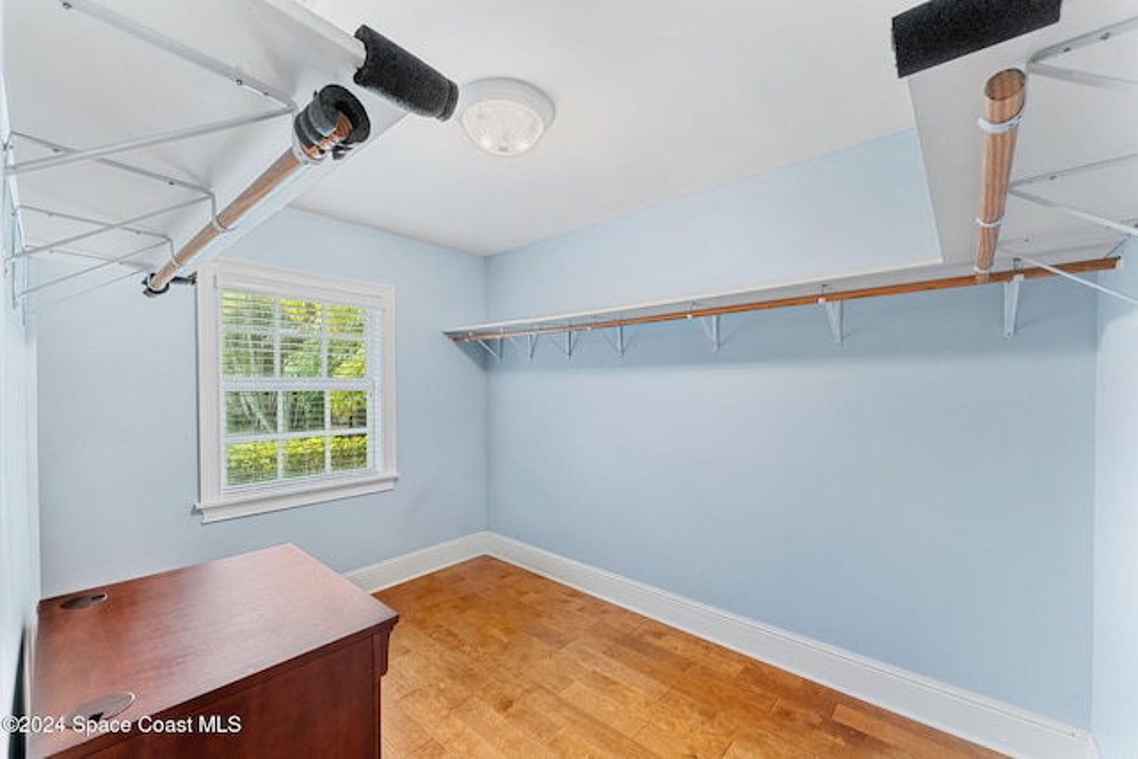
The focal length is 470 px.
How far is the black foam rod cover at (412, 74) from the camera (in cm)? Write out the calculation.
Opposite edges: (354, 35), (458, 99)
Physical size ≈ 16.3 cm
Size in the image = √((458 − 354)² + (99 − 35)²) = 122 px
Depth = focal length × physical size ÷ size in the image = 470 × 16.3 ÷ 122 = 62.8 cm
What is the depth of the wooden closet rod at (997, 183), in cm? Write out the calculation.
Opposite edges: (1011, 67), (979, 278)
Physical size ≈ 30.0 cm
Size in the image = √((1011 − 979)² + (278 − 67)²) = 213 px
Depth = focal length × physical size ÷ size in the image = 470 × 30.0 ÷ 213 = 66.2 cm
